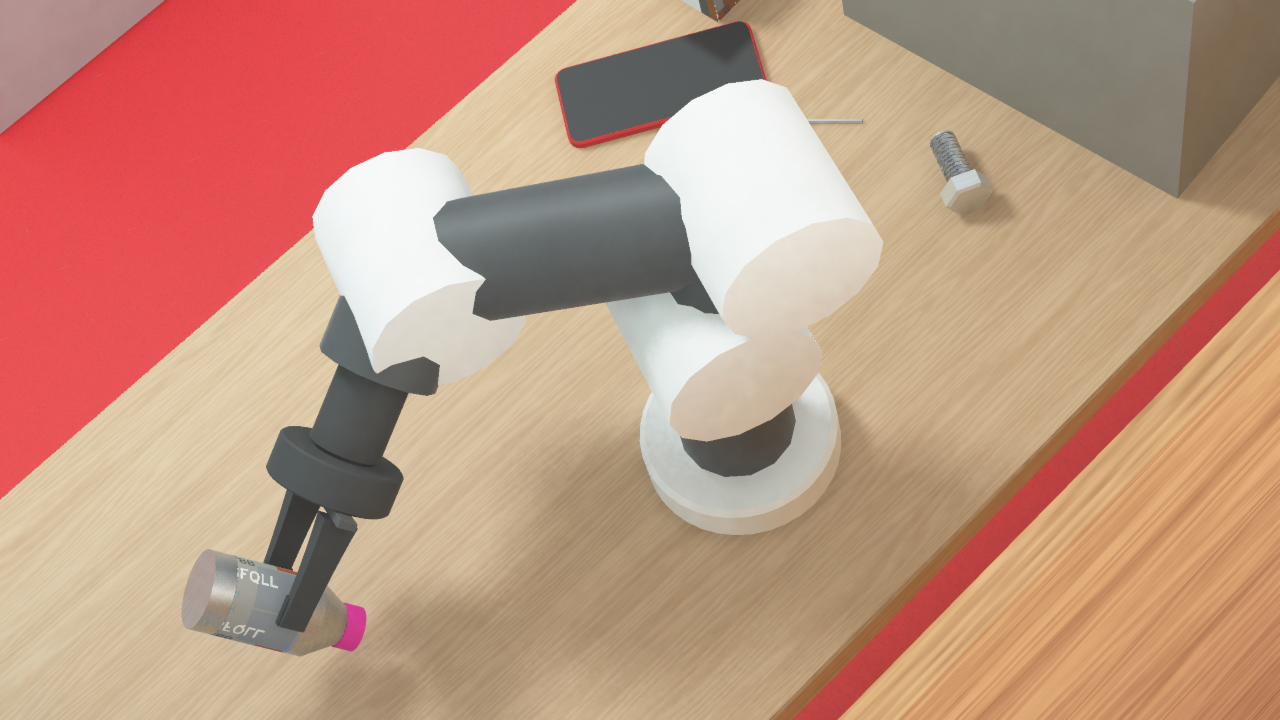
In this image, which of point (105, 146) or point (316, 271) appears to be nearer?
point (316, 271)

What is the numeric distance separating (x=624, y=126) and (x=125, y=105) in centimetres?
119.9

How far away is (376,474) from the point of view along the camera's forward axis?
1.359 metres

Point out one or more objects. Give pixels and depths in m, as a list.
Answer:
- phone (652, 82): 1.641 m

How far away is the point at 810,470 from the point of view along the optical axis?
1.427m

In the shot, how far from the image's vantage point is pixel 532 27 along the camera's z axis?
8.511 feet

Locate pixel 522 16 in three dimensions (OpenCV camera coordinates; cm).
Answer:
(-14.2, -41.6, 260.5)

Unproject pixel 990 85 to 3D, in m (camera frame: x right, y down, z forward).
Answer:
(0.258, -0.202, 1.582)

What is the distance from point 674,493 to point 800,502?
0.084m

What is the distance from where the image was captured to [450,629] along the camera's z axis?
1.453 m

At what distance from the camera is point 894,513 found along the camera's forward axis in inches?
56.69

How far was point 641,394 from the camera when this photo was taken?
4.980ft

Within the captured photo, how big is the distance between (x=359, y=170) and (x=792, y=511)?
0.366 m

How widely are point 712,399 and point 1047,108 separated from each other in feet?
1.348

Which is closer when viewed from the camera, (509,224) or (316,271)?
(509,224)

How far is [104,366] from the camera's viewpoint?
2.455m

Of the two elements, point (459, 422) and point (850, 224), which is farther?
point (459, 422)

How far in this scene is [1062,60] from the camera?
1488 millimetres
